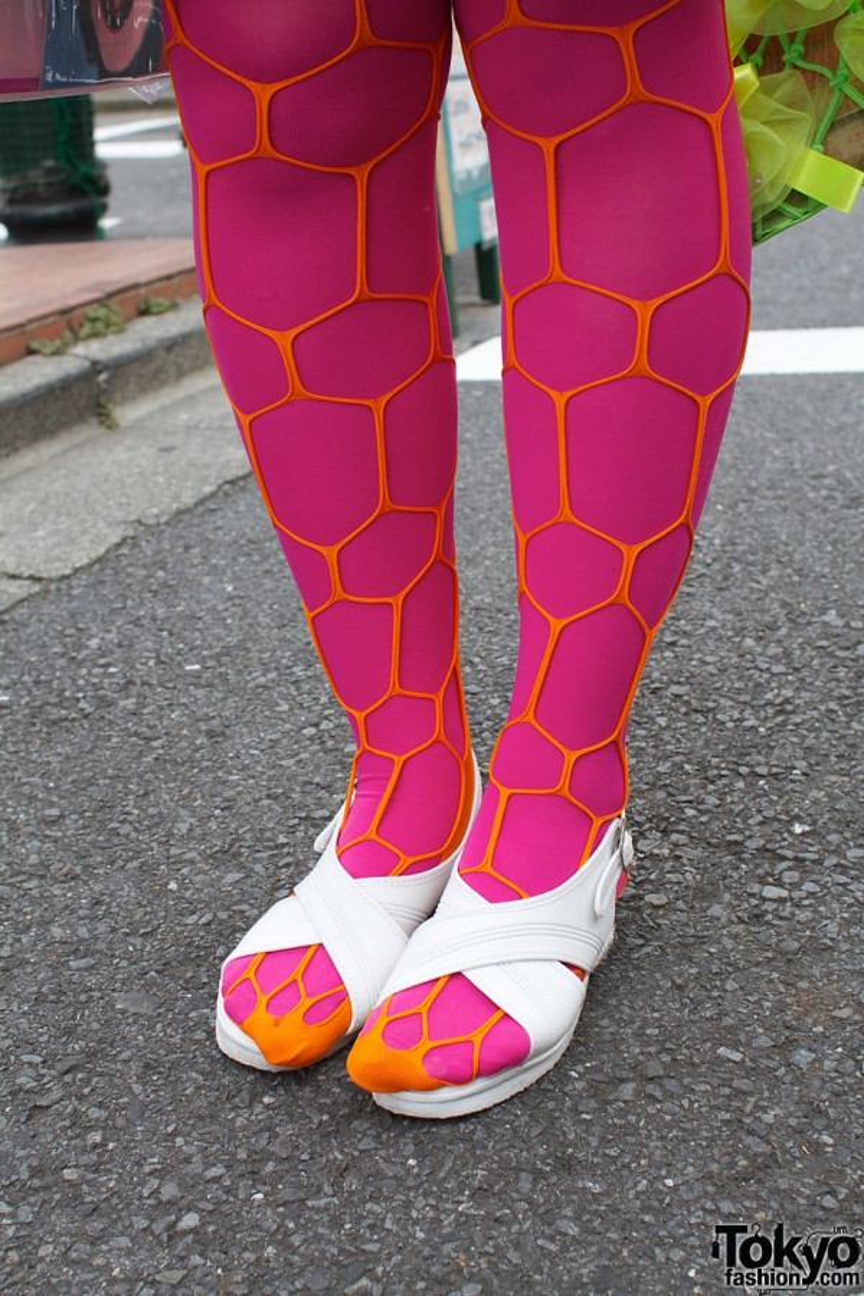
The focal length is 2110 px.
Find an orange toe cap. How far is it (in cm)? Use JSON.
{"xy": [295, 1036], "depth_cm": 120.2}
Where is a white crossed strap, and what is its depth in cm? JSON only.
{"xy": [523, 942], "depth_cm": 120.5}
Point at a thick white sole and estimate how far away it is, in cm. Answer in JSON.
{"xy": [484, 1085], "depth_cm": 117.2}
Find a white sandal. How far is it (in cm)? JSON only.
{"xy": [340, 929], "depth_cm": 124.4}
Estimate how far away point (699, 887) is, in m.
1.362
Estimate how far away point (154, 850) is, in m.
1.463
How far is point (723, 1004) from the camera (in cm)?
124.9
